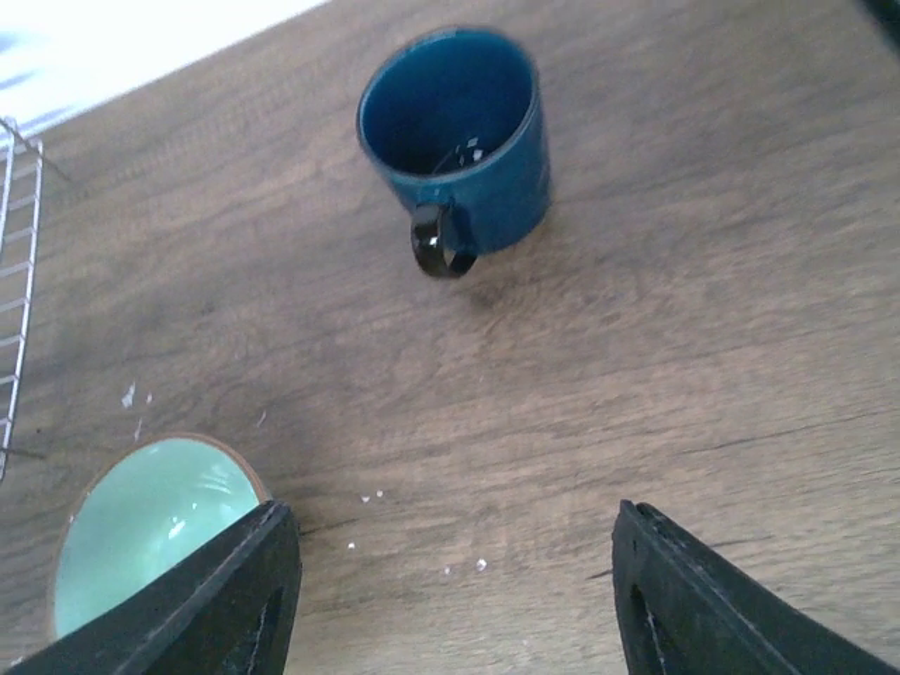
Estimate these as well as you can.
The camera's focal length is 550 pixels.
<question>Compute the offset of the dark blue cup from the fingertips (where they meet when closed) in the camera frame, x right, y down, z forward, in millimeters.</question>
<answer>(-1, -160, 215)</answer>
